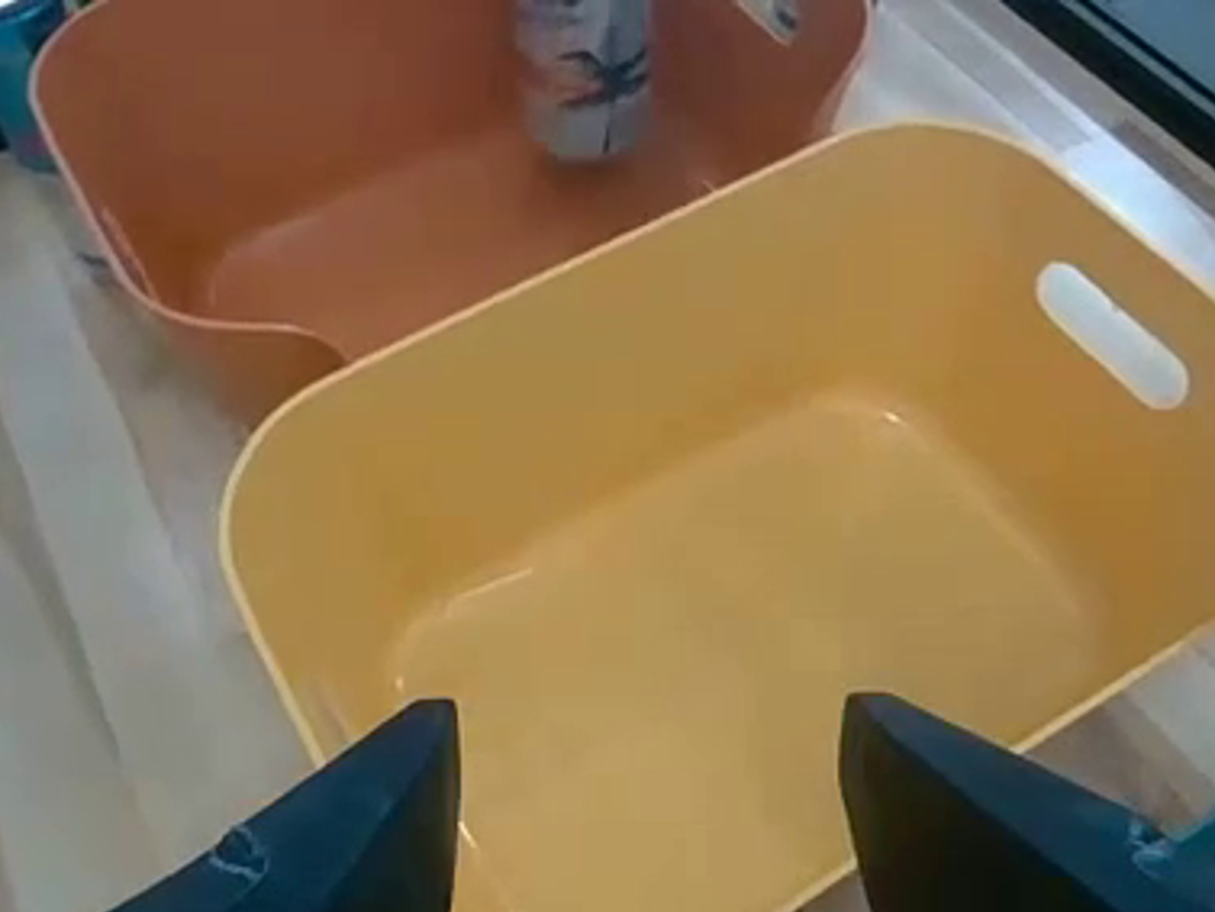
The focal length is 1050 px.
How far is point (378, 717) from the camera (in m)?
0.350
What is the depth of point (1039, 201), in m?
0.326
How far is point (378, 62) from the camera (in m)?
0.450
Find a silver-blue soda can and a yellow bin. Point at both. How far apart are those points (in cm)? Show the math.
Silver-blue soda can: at (591, 82), depth ≈ 41.5 cm
Yellow bin: at (778, 581), depth ≈ 38.3 cm
Difference in the image plane ≈ 21.0 cm
Depth difference = 41.5 - 38.3 = 3.2 cm
Distance = √(difference in the image plane² + depth difference²) = √(21.0² + 3.2²) = 21.2 cm
